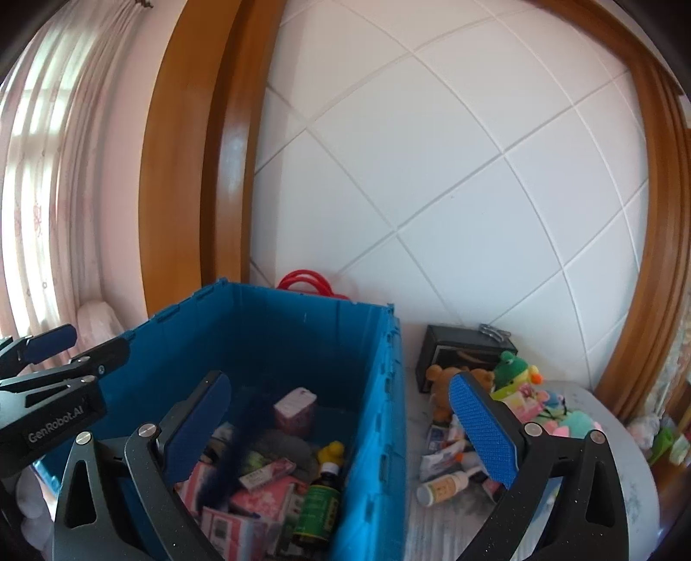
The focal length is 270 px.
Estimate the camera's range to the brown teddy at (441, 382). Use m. Its depth is about 0.580 meters.
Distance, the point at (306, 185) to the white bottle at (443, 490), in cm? About 80.8 centimeters.
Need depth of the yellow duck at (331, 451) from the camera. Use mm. Estimated at 431 millimeters.
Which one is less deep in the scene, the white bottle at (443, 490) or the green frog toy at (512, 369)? Closer: the white bottle
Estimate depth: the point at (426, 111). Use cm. The camera is 59.1 centimeters from the point at (426, 111).
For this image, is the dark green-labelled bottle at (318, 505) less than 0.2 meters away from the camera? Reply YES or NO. NO
